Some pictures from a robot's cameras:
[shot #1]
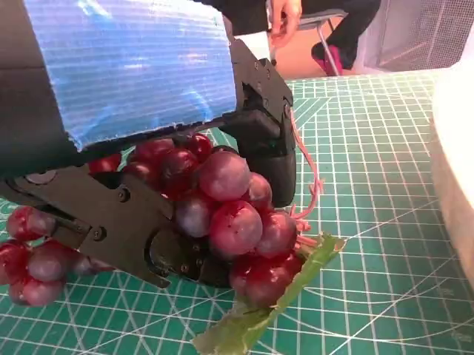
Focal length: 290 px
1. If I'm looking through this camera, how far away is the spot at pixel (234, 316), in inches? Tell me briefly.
The depth of the spot at pixel (234, 316) is 4in.
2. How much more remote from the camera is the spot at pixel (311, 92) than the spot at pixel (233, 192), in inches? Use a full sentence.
From the viewpoint, the spot at pixel (311, 92) is farther than the spot at pixel (233, 192) by approximately 7in.
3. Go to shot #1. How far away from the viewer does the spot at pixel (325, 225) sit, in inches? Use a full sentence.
The spot at pixel (325, 225) appears at a camera distance of 6in.
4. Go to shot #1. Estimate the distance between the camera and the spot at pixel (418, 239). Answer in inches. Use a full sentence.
From where the picture was taken, the spot at pixel (418, 239) is about 5in away.
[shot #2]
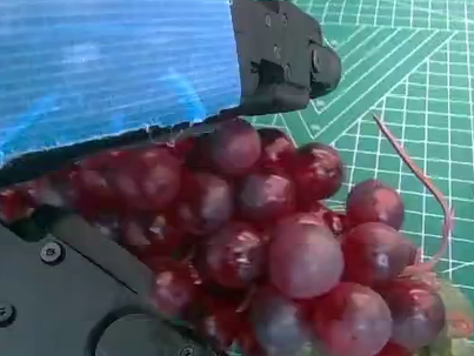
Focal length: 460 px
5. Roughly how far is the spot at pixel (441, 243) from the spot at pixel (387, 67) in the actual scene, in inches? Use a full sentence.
The distance of the spot at pixel (441, 243) from the spot at pixel (387, 67) is about 4in.
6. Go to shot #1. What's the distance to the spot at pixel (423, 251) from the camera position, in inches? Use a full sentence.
The spot at pixel (423, 251) has a depth from the camera of 5in.
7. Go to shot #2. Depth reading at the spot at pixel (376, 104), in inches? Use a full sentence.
The camera is separated from the spot at pixel (376, 104) by 9in.
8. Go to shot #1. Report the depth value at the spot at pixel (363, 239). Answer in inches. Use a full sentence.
The spot at pixel (363, 239) appears at a camera distance of 6in.
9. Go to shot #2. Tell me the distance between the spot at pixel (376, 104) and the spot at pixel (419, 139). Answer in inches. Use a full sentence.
The actual distance between the spot at pixel (376, 104) and the spot at pixel (419, 139) is close to 1in.
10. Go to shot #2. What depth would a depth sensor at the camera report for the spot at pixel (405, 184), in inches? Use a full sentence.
Relative to the camera, the spot at pixel (405, 184) sits at a depth of 7in.
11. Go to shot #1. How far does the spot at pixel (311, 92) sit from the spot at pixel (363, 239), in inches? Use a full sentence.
A string stretched from the spot at pixel (363, 239) to the spot at pixel (311, 92) would measure 7in.
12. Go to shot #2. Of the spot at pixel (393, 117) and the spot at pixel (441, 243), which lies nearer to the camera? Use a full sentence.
Of the spot at pixel (393, 117) and the spot at pixel (441, 243), the shallower in depth is the spot at pixel (441, 243).
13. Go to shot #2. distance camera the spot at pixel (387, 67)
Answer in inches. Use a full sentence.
The spot at pixel (387, 67) has a depth from the camera of 9in.
